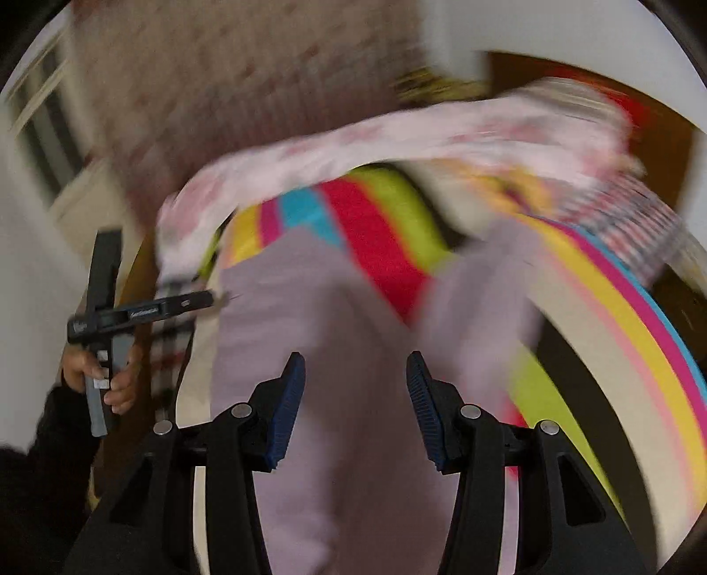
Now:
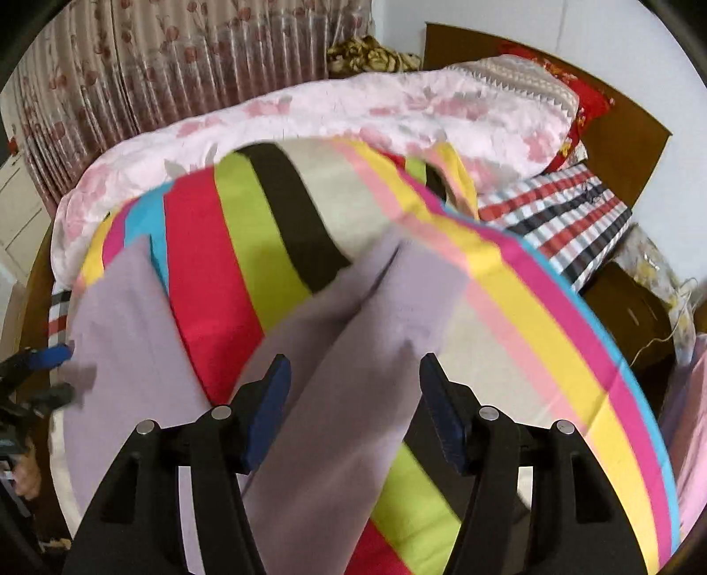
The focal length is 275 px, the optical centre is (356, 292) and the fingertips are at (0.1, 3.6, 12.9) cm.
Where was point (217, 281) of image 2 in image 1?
[389, 253]
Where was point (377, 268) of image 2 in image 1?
[505, 246]
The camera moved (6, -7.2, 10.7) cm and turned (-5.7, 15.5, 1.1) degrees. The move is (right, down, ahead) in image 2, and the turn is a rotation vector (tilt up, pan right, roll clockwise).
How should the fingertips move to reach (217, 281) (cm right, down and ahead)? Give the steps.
Same point in image 1: (389, 253)
Lens distortion: too large to triangulate
Depth ≈ 20.0 cm
Right of the camera ≈ -11.1 cm
Down from the camera ≈ -0.9 cm
From the fingertips = (right, down, depth) − fingertips = (-11.1, -0.9, 20.0) − (0.1, 3.6, 12.9) = (-11.2, -4.5, 7.1) cm
Is that point where the fingertips would close? no
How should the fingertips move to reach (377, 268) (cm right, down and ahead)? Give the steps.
Same point in image 1: (505, 246)
Lens distortion: too large to triangulate
Depth ≈ 18.6 cm
Right of the camera = (x − centre x) × depth ÷ focal length = (377 − 356) × 18.6 ÷ 275 = 1.4 cm
Down from the camera = (y − centre y) × depth ÷ focal length = (268 − 292) × 18.6 ÷ 275 = -1.6 cm
From the fingertips = (right, down, depth) − fingertips = (1.4, -1.6, 18.6) − (0.1, 3.6, 12.9) = (1.3, -5.2, 5.7) cm
Is that point where the fingertips would close? no
